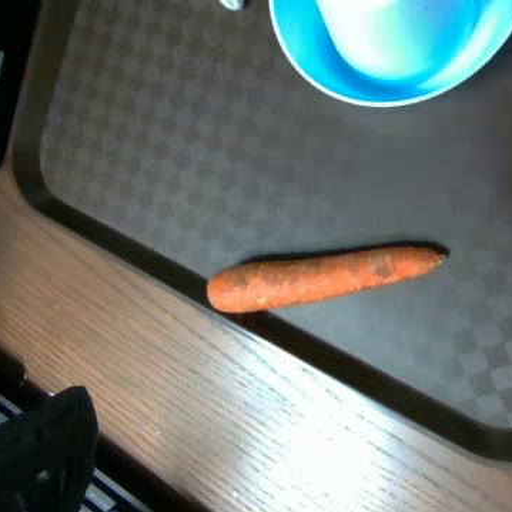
1. Is the gripper pointing at the carrot located at <328, 275> tightly enough, meaning within 0.7 inches?
Nope.
